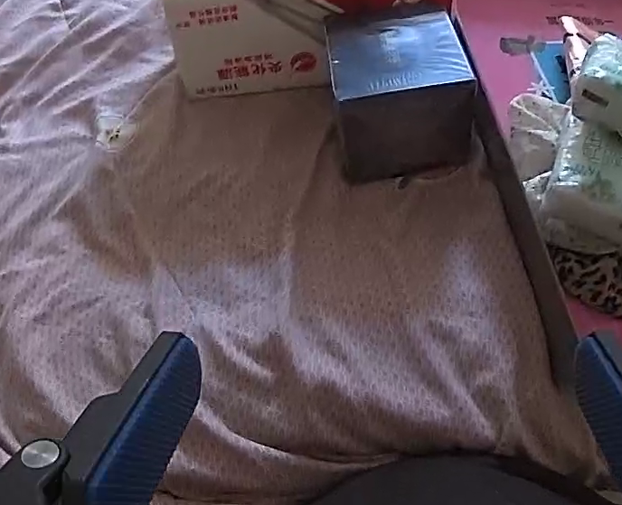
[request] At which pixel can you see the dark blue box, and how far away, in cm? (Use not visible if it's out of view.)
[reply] (401, 98), 26.8 cm
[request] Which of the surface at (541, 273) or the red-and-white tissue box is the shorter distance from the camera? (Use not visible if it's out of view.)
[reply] the surface at (541, 273)
